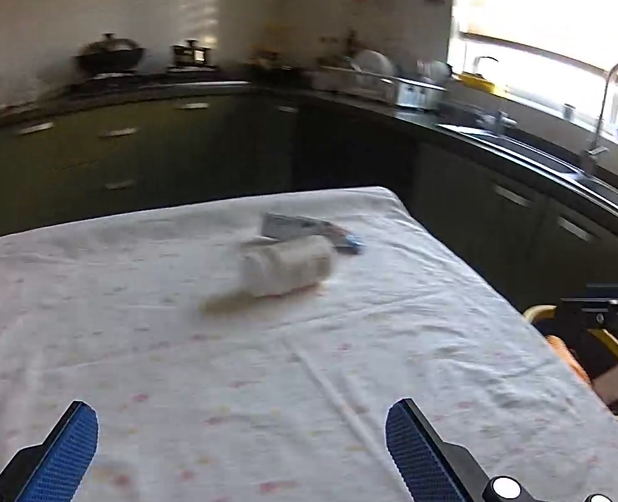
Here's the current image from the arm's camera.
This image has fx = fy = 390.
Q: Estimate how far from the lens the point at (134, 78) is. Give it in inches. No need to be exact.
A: 59 in.
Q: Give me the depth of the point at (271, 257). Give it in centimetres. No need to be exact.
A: Looks like 35 cm.
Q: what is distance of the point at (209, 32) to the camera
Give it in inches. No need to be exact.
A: 73 in from the camera.
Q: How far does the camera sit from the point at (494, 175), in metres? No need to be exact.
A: About 0.90 m from the camera.
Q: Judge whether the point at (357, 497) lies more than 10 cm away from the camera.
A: yes
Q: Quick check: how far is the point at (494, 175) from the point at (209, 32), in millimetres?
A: About 1687 mm.
